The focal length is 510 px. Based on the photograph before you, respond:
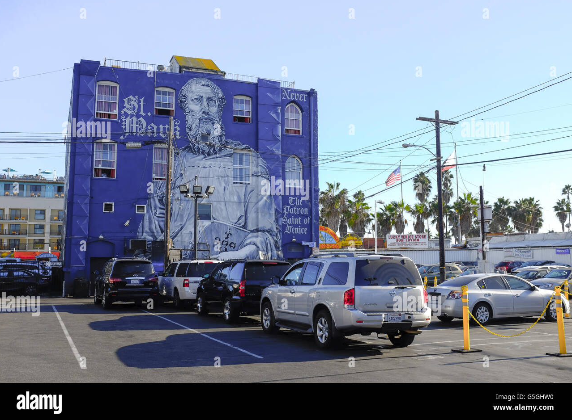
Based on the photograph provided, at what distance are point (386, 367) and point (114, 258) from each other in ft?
45.7

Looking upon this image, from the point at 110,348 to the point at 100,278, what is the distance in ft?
38.4

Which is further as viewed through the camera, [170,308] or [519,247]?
[519,247]

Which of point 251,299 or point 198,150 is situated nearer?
point 251,299

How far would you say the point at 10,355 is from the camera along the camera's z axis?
31.2 feet

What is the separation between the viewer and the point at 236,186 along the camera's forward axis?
1353 inches

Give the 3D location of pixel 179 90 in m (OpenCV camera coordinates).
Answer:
(-7.00, -7.89, 33.32)

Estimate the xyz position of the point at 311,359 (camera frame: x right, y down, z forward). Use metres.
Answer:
(0.46, 2.75, 9.33)

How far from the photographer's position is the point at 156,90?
32846 millimetres

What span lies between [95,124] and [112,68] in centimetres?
377

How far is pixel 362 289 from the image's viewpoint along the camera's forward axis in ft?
31.9

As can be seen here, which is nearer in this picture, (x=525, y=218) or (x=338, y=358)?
(x=338, y=358)

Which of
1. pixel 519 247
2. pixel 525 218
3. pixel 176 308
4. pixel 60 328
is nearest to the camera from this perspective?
pixel 60 328

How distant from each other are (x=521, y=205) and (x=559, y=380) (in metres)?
78.0

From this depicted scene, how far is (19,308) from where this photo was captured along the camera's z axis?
19942 mm

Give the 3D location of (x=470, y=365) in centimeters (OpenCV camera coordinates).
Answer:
(317, 268, 874)

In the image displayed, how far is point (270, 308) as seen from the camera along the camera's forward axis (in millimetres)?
12762

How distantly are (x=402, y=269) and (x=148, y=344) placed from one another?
18.4 ft

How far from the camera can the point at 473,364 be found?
8.83 meters

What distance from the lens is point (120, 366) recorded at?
8484 millimetres

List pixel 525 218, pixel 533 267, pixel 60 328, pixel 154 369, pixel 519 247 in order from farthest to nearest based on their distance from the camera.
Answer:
pixel 525 218 → pixel 519 247 → pixel 533 267 → pixel 60 328 → pixel 154 369
